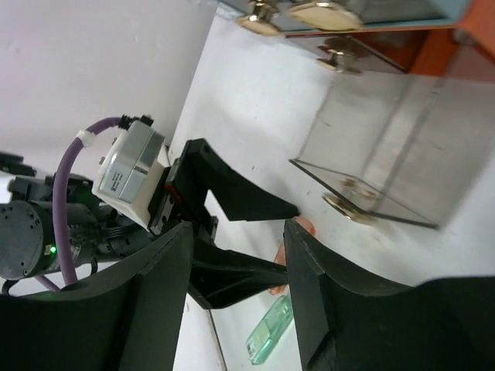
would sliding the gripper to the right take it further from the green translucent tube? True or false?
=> False.
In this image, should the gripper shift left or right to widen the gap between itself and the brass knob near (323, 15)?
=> Left.
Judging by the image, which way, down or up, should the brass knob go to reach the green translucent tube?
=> Down.
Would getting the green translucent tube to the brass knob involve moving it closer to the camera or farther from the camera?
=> Closer.
